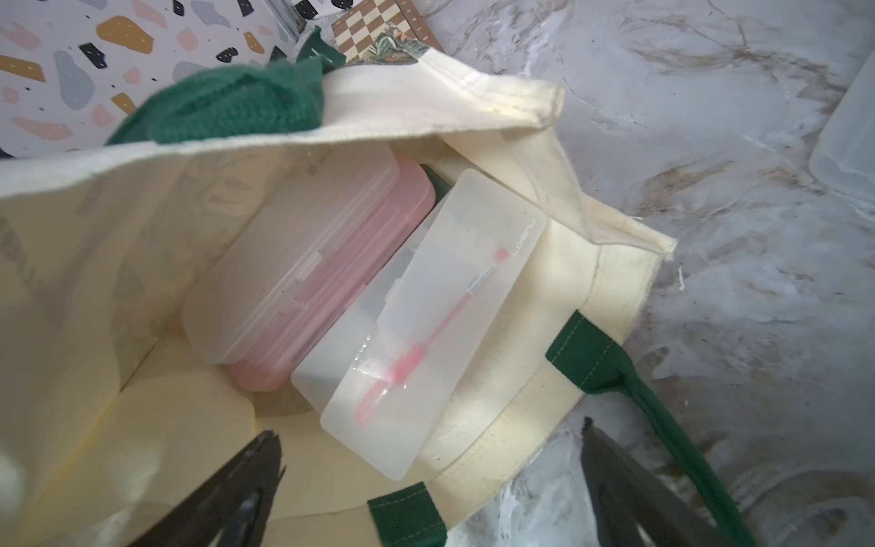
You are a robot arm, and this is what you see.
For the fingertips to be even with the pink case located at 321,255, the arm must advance 0.157 m.
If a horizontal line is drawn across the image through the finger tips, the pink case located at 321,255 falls above it.
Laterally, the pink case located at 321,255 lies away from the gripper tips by 0.088 m left.
